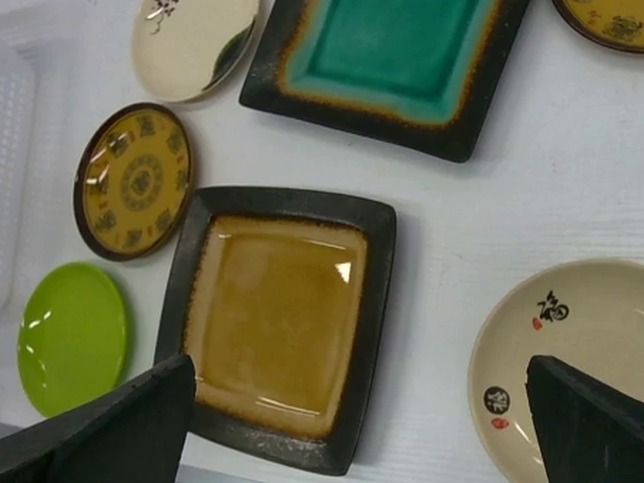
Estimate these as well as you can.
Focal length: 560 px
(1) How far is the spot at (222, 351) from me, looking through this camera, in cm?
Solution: ~45.4cm
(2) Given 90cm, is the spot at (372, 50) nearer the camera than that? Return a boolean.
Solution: true
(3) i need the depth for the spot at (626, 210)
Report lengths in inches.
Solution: ~13.0in
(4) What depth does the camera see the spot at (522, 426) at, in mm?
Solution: ~329mm
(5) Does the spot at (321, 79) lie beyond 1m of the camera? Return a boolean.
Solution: false
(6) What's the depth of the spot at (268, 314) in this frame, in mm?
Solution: ~439mm
